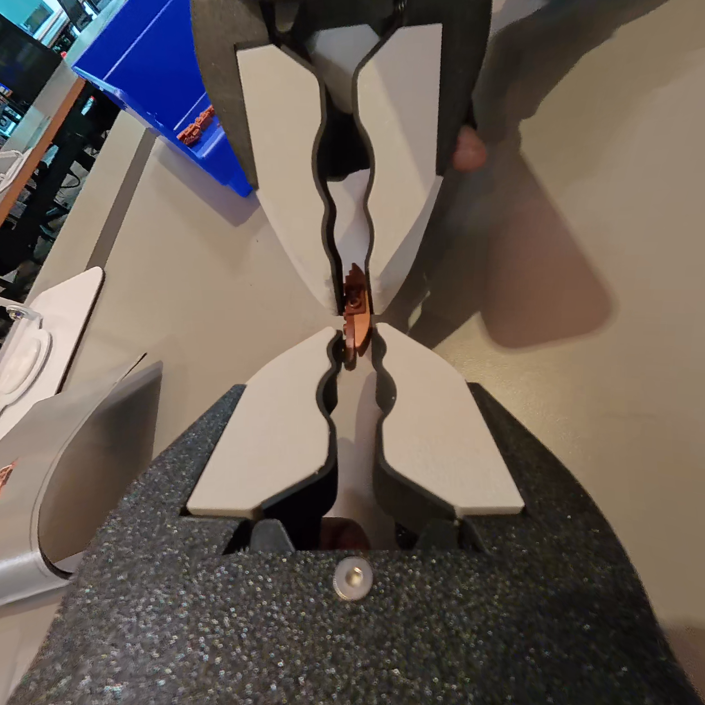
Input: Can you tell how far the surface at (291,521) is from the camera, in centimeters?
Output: 7.0
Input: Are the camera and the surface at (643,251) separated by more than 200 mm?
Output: no
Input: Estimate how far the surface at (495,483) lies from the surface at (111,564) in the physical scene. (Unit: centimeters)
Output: 7.1
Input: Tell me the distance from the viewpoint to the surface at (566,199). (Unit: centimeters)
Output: 15.5
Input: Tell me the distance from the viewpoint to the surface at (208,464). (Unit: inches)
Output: 2.8
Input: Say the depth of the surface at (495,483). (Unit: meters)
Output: 0.067
